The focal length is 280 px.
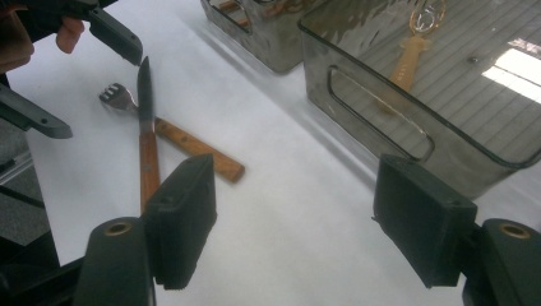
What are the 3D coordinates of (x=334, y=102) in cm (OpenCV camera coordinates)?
(5.0, -3.9, 21.2)

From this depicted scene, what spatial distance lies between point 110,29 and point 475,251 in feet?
0.769

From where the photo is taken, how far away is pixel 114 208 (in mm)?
229

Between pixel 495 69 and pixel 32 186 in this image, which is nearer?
pixel 495 69

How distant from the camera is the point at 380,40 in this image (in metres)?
0.268

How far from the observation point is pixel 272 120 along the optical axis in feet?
0.810

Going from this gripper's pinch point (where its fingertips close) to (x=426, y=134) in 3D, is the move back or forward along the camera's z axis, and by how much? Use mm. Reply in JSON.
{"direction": "forward", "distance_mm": 36}

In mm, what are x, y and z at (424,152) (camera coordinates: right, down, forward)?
(94, 0, 169)

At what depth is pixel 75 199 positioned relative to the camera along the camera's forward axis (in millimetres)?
240

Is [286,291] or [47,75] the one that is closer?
[286,291]

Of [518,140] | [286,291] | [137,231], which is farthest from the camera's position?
[518,140]

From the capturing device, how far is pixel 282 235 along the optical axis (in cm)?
19.6

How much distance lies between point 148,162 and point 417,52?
0.251 metres

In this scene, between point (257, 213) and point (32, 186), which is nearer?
point (257, 213)

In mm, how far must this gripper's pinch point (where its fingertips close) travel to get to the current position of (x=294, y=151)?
117

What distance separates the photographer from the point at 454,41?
0.829ft

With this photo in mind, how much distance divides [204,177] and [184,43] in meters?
0.281

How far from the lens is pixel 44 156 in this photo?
0.886 ft

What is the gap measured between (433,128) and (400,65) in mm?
113

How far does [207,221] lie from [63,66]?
36.1 centimetres

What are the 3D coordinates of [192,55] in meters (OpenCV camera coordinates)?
(-0.087, -0.109, 0.307)

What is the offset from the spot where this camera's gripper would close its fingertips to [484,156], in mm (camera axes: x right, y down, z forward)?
(88, -5, 12)

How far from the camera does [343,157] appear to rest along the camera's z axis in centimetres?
21.8

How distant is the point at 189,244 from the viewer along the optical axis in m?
0.072

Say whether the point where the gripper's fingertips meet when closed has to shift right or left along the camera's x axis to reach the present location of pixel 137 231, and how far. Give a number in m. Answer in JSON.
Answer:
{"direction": "left", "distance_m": 0.039}

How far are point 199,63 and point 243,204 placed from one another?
0.171 metres

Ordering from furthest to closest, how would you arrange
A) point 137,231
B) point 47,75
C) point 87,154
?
1. point 47,75
2. point 87,154
3. point 137,231
